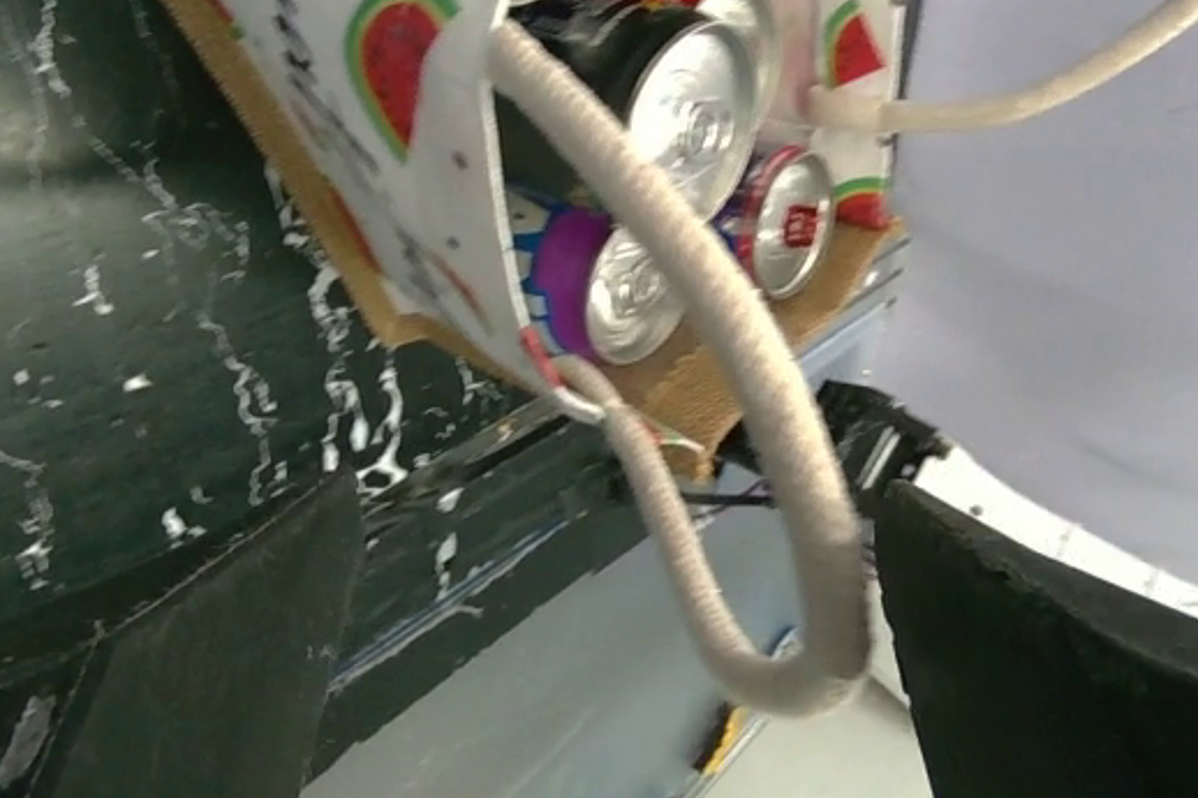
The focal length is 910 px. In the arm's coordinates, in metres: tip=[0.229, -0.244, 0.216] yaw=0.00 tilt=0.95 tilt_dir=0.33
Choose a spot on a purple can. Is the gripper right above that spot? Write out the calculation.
Purple can: at (602, 304)
Where the gripper would land: (52, 193)
Error right in the picture ≈ 0.096 m
Error up in the picture ≈ -0.038 m
Picture right, in the arm's axes = (cos(yaw), sin(yaw)) = (cos(0.00), sin(0.00)) = (1.000, 0.000)
Picture up, in the arm's axes = (-sin(yaw), cos(yaw)) = (0.000, 1.000)
Move = error right × picture right + error up × picture up = 0.096 × (1.000, 0.000) + (-0.038) × (0.000, 1.000) = (0.096, -0.038) m
New position = tip + move = (0.229, -0.244) + (0.096, -0.038) = (0.325, -0.282) m
Distance to move = √(0.096² + (-0.038)²) = 0.103 m
Lined up (within 0.02 m)? 0.103 ≥ 0.02, so no
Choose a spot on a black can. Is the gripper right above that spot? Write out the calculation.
Black can: at (674, 72)
Where the gripper would land: (52, 193)
Error right in the picture ≈ 0.089 m
Error up in the picture ≈ 0.038 m
Picture right, in the arm's axes = (cos(yaw), sin(yaw)) = (cos(0.00), sin(0.00)) = (1.000, 0.000)
Picture up, in the arm's axes = (-sin(yaw), cos(yaw)) = (0.000, 1.000)
Move = error right × picture right + error up × picture up = 0.089 × (1.000, 0.000) + 0.038 × (0.000, 1.000) = (0.089, 0.038) m
New position = tip + move = (0.229, -0.244) + (0.089, 0.038) = (0.318, -0.206) m
Distance to move = √(0.089² + 0.038²) = 0.097 m
Lined up (within 0.02 m)? 0.097 ≥ 0.02, so no
